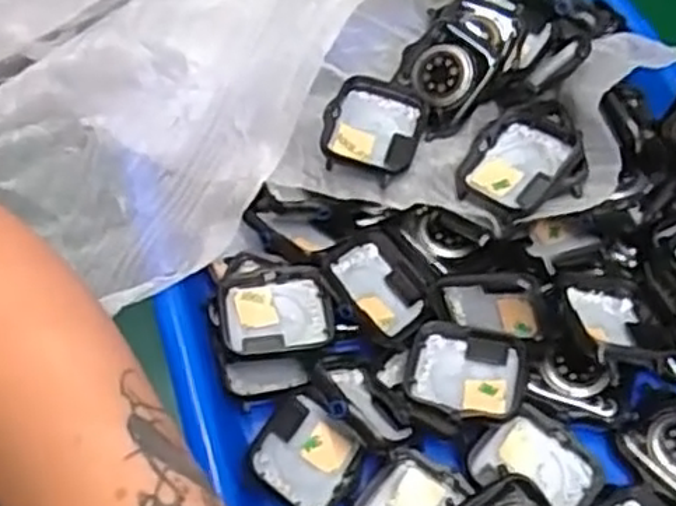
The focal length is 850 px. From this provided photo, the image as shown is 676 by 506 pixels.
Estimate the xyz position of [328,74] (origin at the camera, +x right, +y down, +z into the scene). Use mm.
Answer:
(-4, -77, 369)

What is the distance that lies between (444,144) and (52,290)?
0.567ft

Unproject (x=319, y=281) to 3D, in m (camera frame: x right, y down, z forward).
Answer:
(-0.007, 0.011, 0.335)

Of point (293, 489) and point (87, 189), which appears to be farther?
point (87, 189)

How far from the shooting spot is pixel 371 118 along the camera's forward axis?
358 millimetres

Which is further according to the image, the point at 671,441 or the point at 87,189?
the point at 87,189

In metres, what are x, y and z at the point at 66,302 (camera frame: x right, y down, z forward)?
(-0.085, 0.016, 0.265)

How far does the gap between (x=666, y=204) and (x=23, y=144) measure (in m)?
0.26

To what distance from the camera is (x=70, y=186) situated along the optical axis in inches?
14.32

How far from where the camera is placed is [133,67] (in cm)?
36.3

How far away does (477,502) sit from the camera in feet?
0.97

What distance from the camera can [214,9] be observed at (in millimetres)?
362

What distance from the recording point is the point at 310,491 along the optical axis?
0.31m

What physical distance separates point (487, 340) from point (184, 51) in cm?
17.4

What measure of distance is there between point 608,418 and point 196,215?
0.563 ft

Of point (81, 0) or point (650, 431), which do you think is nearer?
point (650, 431)

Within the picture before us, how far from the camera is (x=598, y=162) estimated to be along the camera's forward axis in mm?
340

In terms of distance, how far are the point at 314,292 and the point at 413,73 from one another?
0.10 m

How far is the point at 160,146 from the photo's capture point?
1.166 ft

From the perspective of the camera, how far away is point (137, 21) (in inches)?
14.34
